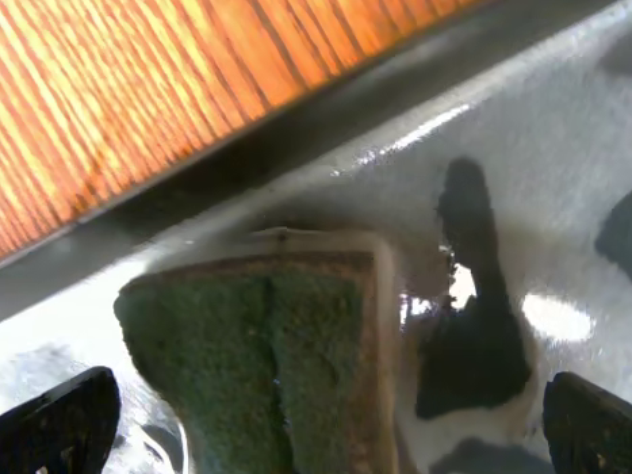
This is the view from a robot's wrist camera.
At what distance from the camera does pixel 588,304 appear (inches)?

3.9 in

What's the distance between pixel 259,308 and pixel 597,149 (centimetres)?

8.1 cm

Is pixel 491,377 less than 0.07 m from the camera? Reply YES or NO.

NO

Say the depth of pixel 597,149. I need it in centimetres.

9.5 cm

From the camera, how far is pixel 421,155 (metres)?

0.099 m

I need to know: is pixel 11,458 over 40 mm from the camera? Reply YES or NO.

YES

